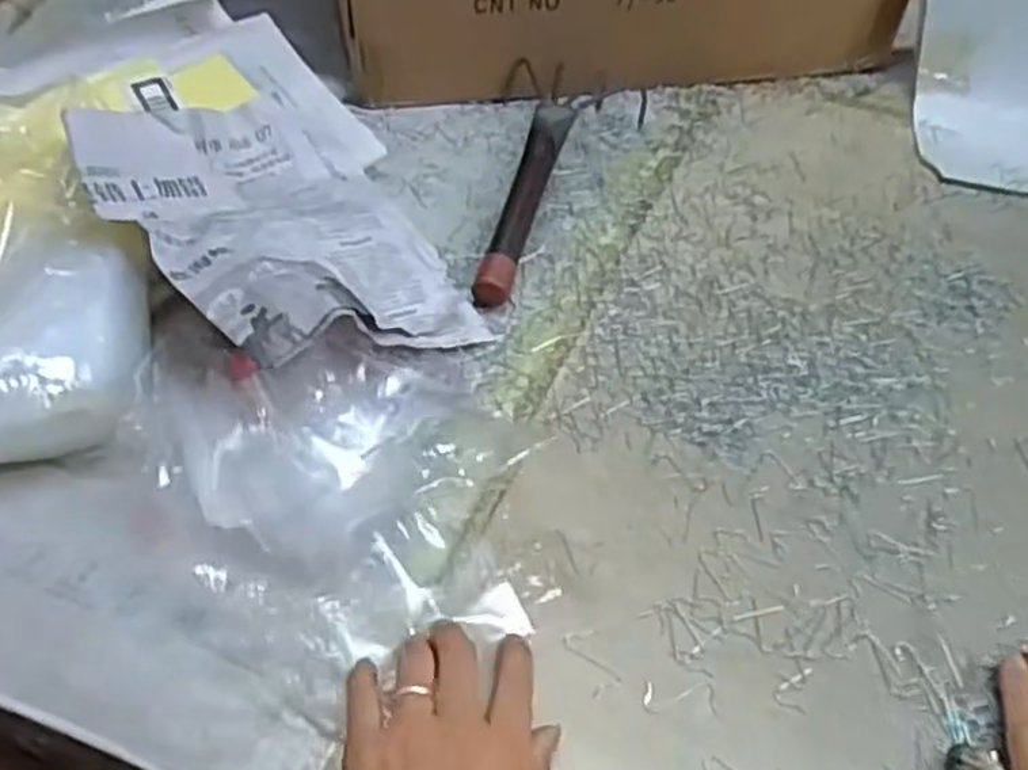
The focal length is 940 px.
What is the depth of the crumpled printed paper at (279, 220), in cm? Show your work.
Endpoints: (67, 112), (493, 339)
Real size ≈ 32.0 cm
Size in pixels = √((493 - 67)² + (339 - 112)²) = 483 px
Distance = focal length × real size / size in pixels = 940 × 32.0 / 483 = 62.3 cm
